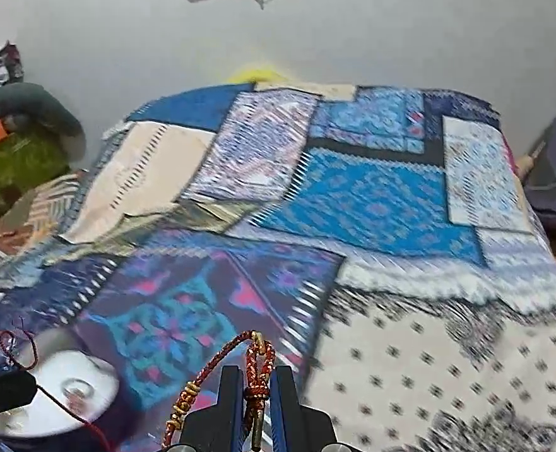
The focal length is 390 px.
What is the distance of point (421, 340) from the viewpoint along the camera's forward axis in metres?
0.23

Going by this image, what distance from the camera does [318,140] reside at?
638 millimetres

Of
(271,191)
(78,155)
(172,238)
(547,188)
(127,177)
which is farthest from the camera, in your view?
(78,155)

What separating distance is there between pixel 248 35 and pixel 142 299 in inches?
50.24

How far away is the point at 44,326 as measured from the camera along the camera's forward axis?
298 mm

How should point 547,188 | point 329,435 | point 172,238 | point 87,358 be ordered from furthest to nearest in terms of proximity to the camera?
point 547,188, point 172,238, point 87,358, point 329,435

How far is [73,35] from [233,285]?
164.3cm

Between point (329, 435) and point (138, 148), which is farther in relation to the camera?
point (138, 148)

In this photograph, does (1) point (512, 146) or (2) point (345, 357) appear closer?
(2) point (345, 357)

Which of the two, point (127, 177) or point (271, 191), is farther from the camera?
point (127, 177)

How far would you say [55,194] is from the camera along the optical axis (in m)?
1.04

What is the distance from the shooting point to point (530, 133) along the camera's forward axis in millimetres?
1268

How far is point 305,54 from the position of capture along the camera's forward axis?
4.346 feet

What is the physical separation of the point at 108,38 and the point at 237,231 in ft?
4.68

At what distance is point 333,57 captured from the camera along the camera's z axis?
4.303 feet

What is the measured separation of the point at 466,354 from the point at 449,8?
1313 mm

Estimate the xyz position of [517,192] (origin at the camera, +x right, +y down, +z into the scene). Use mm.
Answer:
(365, -64, 516)

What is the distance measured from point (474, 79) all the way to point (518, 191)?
92.6 cm

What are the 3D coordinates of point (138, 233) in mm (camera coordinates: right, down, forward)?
(-151, 5, 406)

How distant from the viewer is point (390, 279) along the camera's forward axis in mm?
300

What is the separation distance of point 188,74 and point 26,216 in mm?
814

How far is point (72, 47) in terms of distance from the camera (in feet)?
4.66

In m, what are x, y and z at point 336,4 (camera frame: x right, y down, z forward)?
(0.211, -0.778, 1.197)
